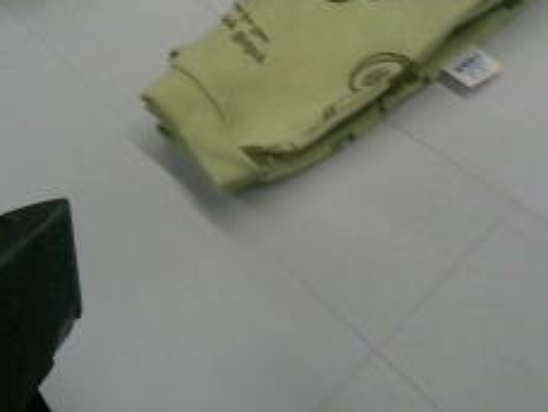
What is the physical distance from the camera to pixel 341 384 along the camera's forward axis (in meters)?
0.202

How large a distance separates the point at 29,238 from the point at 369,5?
0.786 ft

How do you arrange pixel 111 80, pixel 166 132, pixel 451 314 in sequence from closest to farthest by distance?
pixel 451 314 < pixel 166 132 < pixel 111 80

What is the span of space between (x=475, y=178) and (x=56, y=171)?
21.4 centimetres

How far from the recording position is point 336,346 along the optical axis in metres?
0.210

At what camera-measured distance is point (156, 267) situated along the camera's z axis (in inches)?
9.50

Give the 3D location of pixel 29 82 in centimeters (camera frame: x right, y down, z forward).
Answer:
(-15.2, -7.7, 32.3)

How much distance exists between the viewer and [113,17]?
1.133ft

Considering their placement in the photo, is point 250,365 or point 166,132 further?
point 166,132

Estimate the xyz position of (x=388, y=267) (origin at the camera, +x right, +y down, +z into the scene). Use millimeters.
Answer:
(49, 26, 224)

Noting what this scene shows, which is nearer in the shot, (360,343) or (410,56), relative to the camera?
(360,343)

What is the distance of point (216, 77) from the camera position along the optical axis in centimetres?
24.9

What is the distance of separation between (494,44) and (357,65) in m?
0.086

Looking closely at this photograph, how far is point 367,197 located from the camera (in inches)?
9.56

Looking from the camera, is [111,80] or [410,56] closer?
[410,56]

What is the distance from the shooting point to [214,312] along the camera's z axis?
225mm

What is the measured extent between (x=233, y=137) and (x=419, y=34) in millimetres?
105

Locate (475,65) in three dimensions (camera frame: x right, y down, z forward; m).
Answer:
(0.104, -0.073, 0.265)

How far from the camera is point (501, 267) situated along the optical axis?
0.707 feet

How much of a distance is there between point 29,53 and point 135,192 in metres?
0.148

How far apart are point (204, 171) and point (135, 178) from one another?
0.056m

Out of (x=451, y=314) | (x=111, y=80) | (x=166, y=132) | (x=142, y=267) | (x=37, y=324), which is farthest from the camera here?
(x=111, y=80)

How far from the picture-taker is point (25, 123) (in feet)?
0.999
